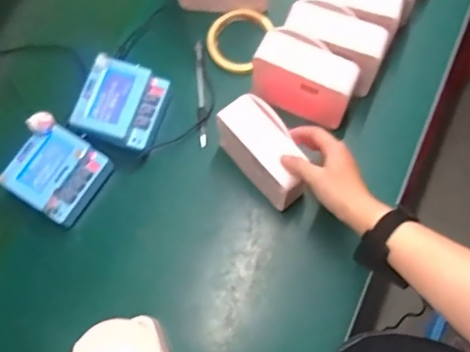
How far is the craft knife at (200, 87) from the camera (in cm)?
67.8
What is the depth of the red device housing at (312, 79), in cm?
62.5
